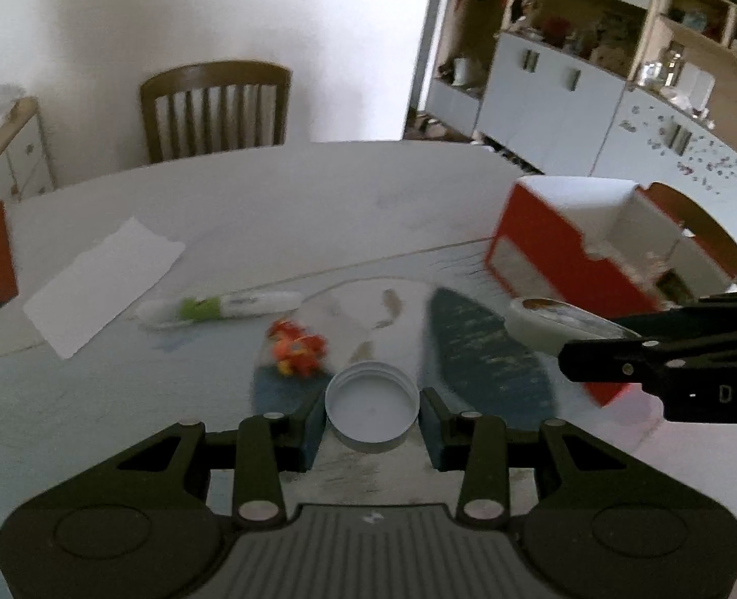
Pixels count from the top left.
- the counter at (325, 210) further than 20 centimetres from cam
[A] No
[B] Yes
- [B] Yes
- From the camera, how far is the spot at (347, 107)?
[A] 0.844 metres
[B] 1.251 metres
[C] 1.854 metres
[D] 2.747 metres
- [B] 1.251 metres
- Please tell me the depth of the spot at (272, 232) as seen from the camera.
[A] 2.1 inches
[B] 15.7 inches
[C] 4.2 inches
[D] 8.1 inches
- [B] 15.7 inches
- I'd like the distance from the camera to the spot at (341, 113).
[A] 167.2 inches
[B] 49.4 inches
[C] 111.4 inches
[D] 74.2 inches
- [B] 49.4 inches
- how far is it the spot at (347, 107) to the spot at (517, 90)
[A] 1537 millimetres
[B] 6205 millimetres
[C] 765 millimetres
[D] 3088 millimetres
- [A] 1537 millimetres
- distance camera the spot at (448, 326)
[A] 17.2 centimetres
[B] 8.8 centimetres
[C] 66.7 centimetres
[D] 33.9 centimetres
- [D] 33.9 centimetres
